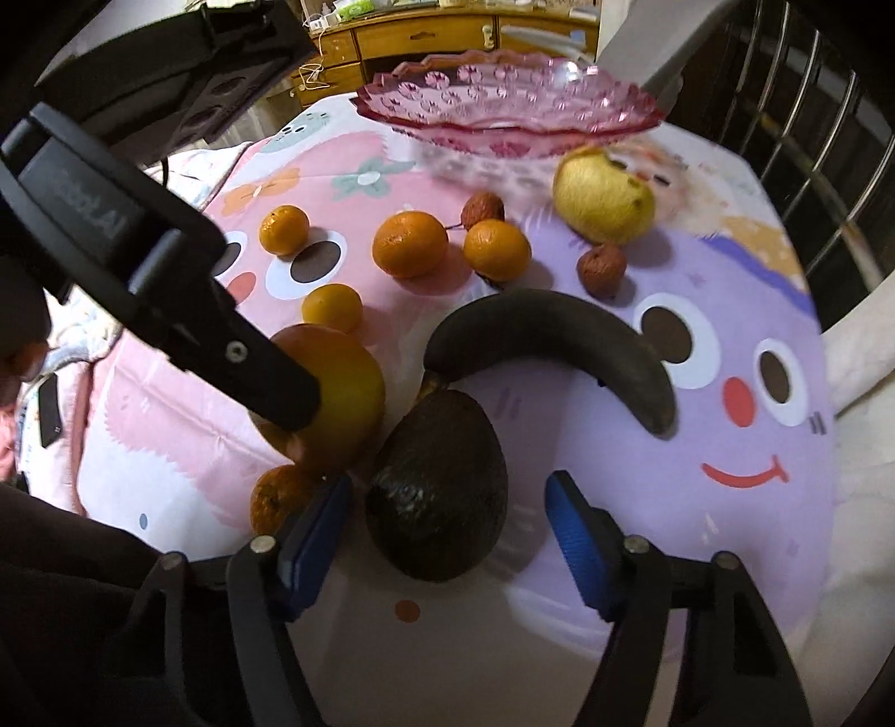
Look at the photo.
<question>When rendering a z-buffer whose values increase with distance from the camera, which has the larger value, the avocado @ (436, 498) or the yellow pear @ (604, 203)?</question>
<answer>the yellow pear</answer>
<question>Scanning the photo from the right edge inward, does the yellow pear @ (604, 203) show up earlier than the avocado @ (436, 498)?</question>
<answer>yes</answer>
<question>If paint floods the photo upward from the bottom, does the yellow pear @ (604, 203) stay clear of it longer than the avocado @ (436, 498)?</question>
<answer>yes</answer>
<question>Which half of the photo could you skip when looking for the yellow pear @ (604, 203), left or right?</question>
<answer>left</answer>
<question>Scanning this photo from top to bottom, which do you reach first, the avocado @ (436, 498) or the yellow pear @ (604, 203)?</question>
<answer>the yellow pear</answer>
